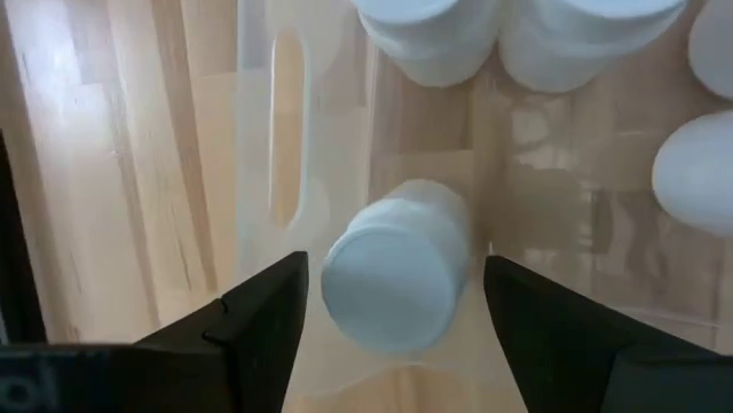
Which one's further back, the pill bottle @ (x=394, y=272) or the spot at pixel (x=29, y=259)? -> The spot at pixel (x=29, y=259) sits farther back.
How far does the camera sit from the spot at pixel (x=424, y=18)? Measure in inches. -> Looks like 3.2 inches.
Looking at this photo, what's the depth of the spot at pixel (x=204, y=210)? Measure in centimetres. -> The depth is 19.7 centimetres.
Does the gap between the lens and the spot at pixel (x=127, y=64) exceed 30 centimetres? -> No.
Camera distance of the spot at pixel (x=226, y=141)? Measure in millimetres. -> Roughly 187 millimetres.
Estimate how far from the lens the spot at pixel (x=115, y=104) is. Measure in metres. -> It's roughly 0.202 metres from the lens.
